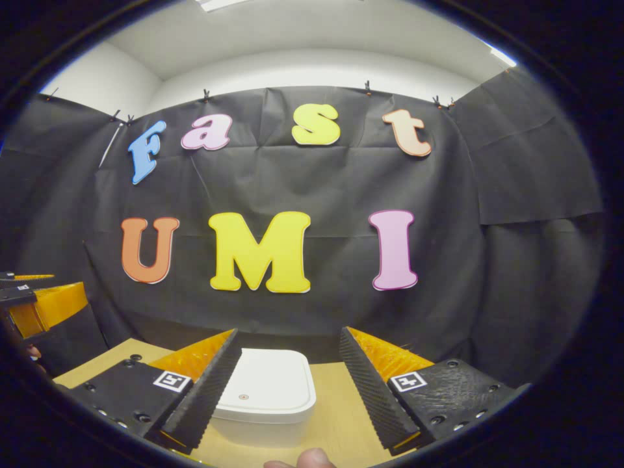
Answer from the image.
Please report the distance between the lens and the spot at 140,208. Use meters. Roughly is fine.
about 0.63 meters
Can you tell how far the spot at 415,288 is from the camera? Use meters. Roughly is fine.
about 0.64 meters
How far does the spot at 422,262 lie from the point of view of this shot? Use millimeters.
about 647 millimeters
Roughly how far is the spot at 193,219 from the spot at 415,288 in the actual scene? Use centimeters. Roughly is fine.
about 80 centimeters
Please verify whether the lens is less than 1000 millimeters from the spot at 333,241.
yes
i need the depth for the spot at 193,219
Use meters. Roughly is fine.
about 0.64 meters
